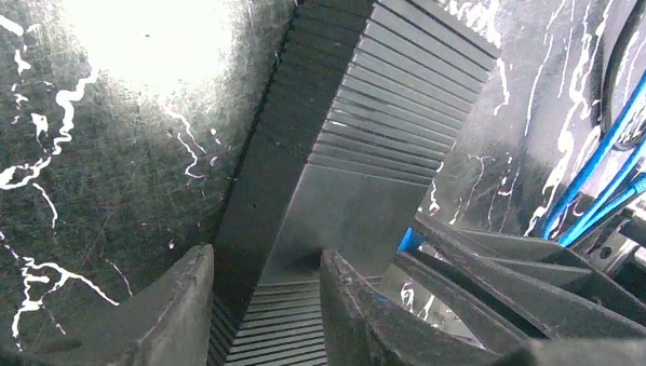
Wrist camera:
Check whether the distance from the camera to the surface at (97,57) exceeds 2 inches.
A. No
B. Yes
B
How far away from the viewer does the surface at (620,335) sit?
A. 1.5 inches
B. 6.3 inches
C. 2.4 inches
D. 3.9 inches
B
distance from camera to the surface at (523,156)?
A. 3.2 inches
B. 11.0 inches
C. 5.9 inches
B
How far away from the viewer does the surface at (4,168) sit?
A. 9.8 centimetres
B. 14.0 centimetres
A
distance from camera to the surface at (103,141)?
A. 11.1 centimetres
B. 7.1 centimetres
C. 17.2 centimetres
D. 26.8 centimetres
A
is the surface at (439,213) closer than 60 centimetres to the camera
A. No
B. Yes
B
